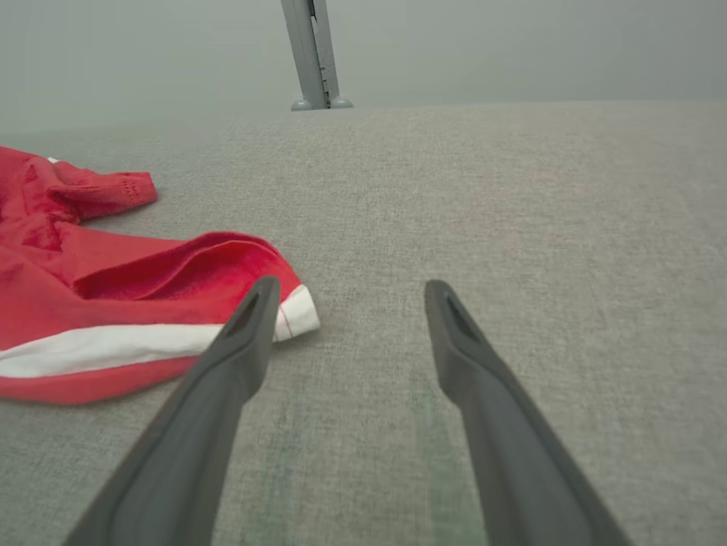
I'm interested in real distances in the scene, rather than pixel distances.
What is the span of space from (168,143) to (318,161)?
15.0 centimetres

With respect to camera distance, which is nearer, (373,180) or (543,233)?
(543,233)

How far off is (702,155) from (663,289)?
0.419ft

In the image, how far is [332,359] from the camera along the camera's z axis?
0.485 feet

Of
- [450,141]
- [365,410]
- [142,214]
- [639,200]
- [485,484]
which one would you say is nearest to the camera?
[485,484]

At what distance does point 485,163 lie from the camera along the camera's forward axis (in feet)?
0.755

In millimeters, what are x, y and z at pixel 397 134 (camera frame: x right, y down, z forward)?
(25, -102, 272)

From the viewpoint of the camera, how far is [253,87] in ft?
2.039

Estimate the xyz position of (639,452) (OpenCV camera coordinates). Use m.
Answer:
(0.087, 0.057, 0.117)

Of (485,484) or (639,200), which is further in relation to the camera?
(639,200)

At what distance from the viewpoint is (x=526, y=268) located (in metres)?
0.169

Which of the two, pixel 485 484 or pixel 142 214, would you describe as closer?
pixel 485 484

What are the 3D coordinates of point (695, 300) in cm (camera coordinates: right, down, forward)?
(13.6, 1.1, 15.0)

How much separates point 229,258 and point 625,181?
0.216m

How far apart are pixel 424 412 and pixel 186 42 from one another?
0.687 metres

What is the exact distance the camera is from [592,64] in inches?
20.02

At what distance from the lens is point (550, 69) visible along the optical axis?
1.717 ft

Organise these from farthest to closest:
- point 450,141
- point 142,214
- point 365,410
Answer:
1. point 450,141
2. point 142,214
3. point 365,410

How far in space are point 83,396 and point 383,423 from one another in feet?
0.396

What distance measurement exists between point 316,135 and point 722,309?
258 mm

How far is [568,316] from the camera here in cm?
15.0

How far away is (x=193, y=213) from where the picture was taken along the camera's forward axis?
0.224 meters

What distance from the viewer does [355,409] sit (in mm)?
134
